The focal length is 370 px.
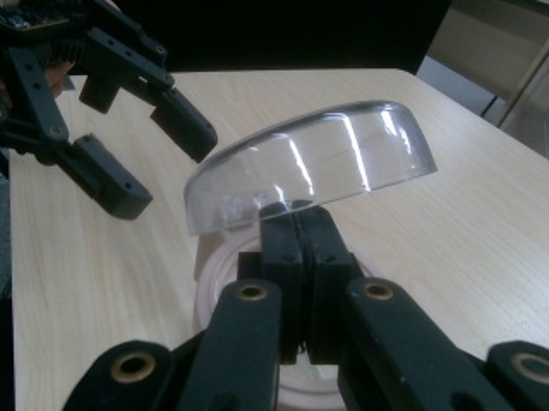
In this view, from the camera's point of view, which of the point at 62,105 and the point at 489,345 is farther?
the point at 62,105

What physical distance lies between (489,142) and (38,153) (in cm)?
50.5

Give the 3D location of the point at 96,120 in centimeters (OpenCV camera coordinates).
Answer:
(-17.3, -8.3, 35.4)

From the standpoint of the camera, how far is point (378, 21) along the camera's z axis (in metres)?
0.966

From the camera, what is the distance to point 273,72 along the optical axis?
51.0 cm

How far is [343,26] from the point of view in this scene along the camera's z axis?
3.056 ft

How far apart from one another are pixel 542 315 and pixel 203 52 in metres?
0.760

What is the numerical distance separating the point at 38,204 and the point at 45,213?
0.038ft

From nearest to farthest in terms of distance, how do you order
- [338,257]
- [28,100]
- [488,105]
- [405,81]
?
[338,257], [28,100], [405,81], [488,105]

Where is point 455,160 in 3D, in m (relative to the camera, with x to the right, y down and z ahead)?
(0.206, -0.052, 0.434)

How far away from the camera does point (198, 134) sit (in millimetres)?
212

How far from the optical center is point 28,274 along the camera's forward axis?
22.2 centimetres

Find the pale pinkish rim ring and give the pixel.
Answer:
(222, 273)

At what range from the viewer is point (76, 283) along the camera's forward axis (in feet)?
0.735

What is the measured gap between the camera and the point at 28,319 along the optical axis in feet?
0.662

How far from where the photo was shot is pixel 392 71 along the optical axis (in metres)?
0.608

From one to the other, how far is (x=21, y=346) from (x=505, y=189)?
449 mm
